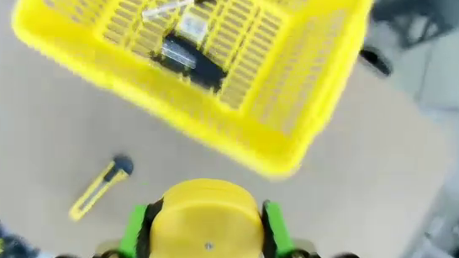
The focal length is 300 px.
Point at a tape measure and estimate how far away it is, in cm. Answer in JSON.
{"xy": [207, 229], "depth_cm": 12.4}
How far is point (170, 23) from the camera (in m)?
0.46
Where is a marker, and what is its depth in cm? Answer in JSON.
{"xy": [183, 2], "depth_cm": 44.6}
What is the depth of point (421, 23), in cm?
140.3
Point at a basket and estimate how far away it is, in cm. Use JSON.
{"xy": [287, 144], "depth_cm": 31.9}
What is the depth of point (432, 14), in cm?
105.9
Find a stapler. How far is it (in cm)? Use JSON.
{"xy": [190, 61], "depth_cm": 45.4}
